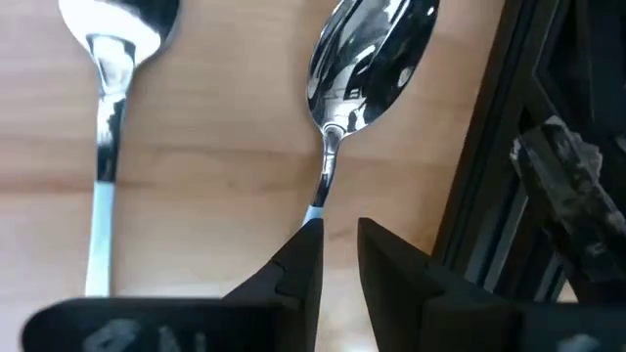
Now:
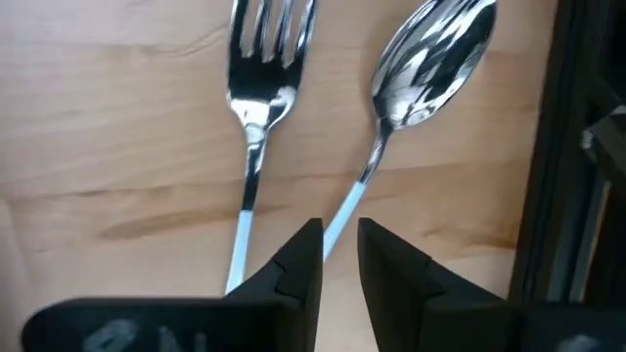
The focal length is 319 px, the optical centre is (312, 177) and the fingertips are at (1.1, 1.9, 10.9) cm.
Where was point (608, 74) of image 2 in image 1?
[548, 79]
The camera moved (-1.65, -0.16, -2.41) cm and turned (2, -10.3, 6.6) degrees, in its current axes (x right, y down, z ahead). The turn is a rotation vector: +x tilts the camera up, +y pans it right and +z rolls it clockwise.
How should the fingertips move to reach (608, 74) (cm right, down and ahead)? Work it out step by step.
Match in image 1: (548, 79)
Lens distortion: small
Corrected for the turn = (548, 79) rotated by (-2, 10.3, -6.6) degrees = (632, 42)
Parallax in y = 42 - 74 = -32 px
Pixels from centre = 42 - 177 = -135 px
Depth = (focal length · move down - pixels from centre · move ahead) / parallax = (319 · (-0.16) - (-135) · (-2.41)) / (-32) = (-51.04 - 325.35) / (-32) = -376.39 / (-32) = 11.8 cm
Right of the camera ≈ 11.1 cm
Down from the camera ≈ -3.8 cm
From the fingertips = (right, down, depth) - fingertips = (11.1, -3.8, 11.8) - (1.1, 1.9, 10.9) = (10.0, -5.7, 0.9) cm
Is that point where the fingertips would close? no
